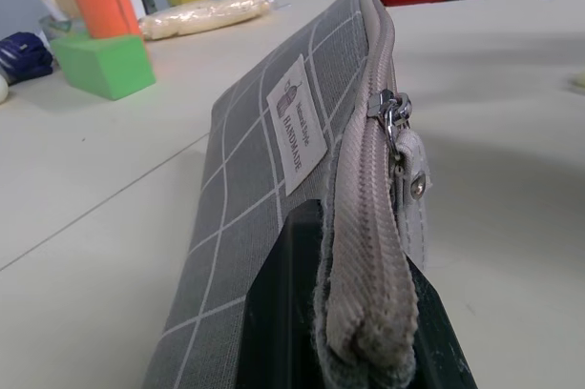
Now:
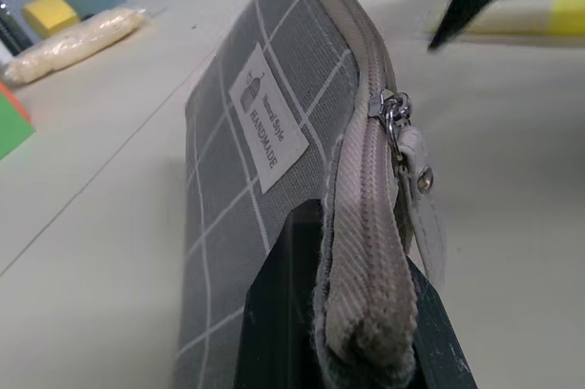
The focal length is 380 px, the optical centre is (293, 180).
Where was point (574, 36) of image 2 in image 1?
out of view
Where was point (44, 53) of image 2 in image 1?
[176, 17]
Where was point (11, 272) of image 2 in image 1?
[124, 194]
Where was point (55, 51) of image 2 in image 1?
[185, 18]
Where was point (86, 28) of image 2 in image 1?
[218, 3]
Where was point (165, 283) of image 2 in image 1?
hidden
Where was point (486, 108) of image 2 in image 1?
out of view
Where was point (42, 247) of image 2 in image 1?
[154, 181]
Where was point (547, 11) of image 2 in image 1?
out of view
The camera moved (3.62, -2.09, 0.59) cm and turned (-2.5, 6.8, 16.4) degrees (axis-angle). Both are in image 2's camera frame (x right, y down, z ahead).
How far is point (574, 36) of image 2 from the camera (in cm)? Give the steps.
Match in image 1: out of view, so can't triangulate
Depth ≈ 23.4 cm
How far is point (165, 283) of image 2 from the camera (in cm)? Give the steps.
Match in image 1: hidden, so can't triangulate
Depth ≈ 17.6 cm
